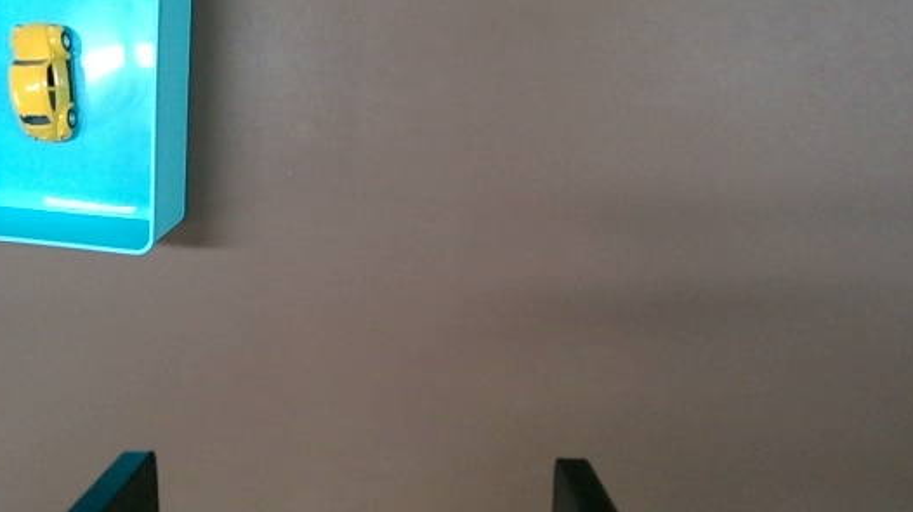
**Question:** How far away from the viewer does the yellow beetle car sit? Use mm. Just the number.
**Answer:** 590

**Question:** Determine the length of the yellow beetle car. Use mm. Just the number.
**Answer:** 102

